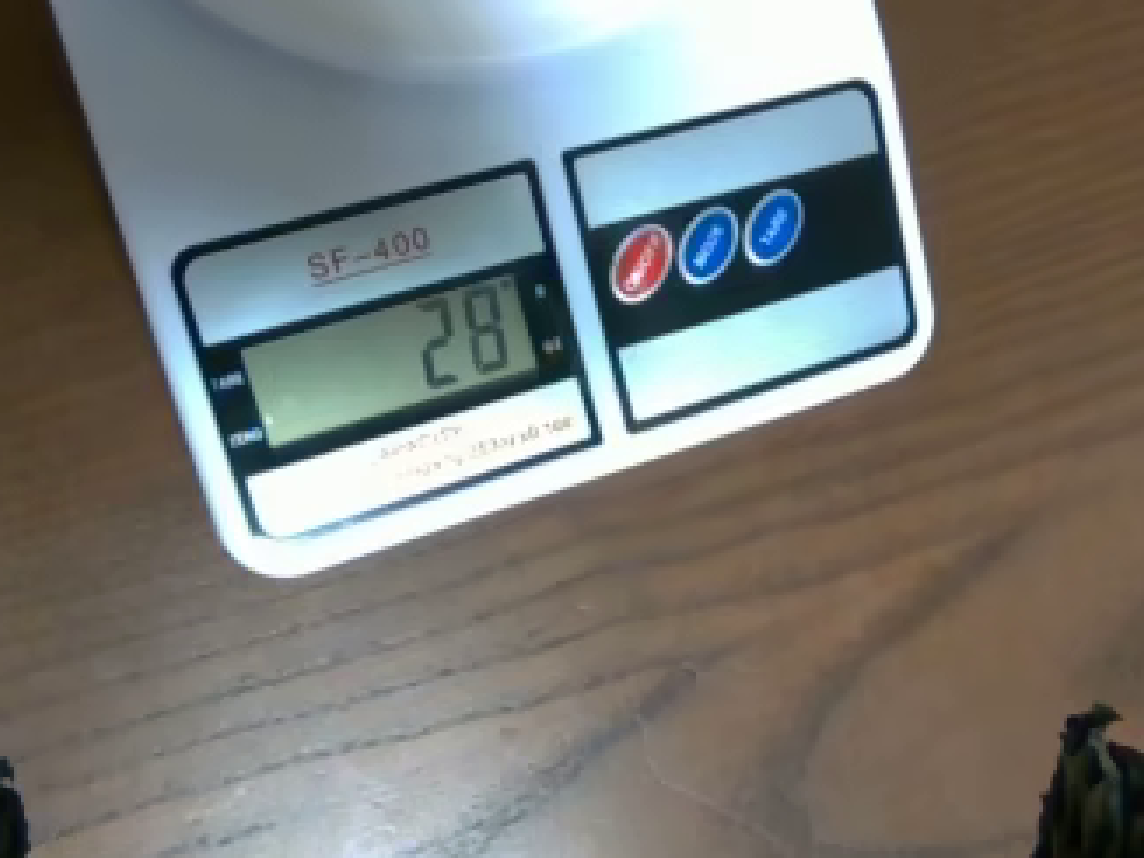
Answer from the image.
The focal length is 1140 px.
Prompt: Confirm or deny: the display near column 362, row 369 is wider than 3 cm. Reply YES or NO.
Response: NO

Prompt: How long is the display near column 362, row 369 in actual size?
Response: ~5.1 cm

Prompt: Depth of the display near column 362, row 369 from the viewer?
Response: ~20.6 cm

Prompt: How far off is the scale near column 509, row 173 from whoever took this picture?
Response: ~20.9 cm

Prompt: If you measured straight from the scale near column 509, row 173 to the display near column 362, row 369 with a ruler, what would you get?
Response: ~4.5 cm

